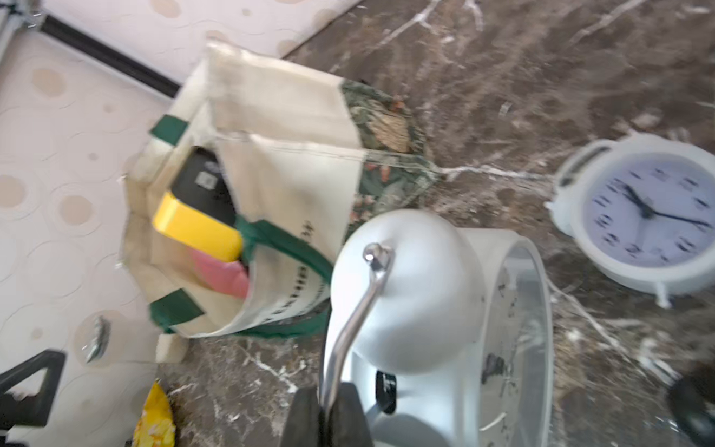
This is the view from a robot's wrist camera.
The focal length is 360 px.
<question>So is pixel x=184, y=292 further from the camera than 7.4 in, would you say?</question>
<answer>Yes.</answer>
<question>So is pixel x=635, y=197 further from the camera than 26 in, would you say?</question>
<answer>No.</answer>
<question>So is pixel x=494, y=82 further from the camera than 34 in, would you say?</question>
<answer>No.</answer>
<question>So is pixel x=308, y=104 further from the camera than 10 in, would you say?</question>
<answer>Yes.</answer>
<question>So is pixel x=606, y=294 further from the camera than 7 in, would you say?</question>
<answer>Yes.</answer>
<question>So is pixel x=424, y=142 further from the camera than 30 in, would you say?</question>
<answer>No.</answer>
